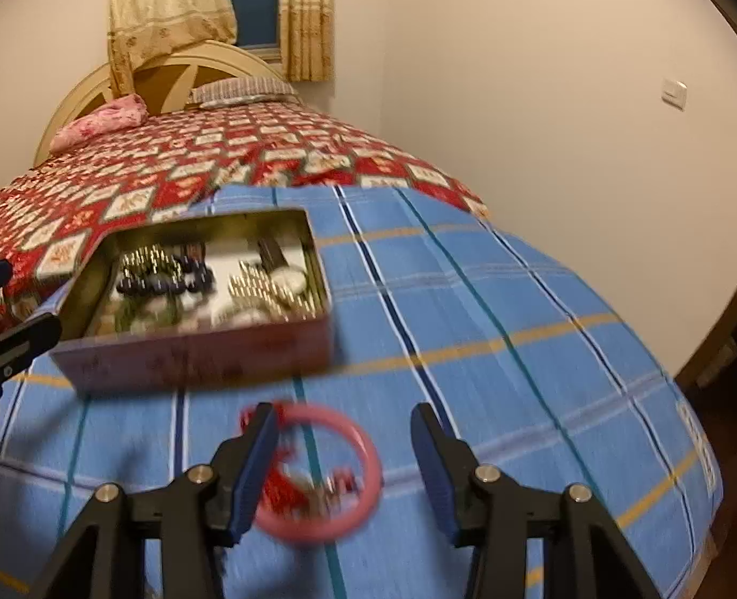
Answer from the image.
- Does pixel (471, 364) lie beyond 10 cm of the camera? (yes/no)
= yes
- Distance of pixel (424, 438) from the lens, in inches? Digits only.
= 3.9
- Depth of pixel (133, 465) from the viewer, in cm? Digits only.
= 13.3
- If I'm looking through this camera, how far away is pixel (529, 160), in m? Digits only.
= 1.206
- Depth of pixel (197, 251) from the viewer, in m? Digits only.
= 0.281
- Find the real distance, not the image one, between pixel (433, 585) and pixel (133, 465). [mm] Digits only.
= 173
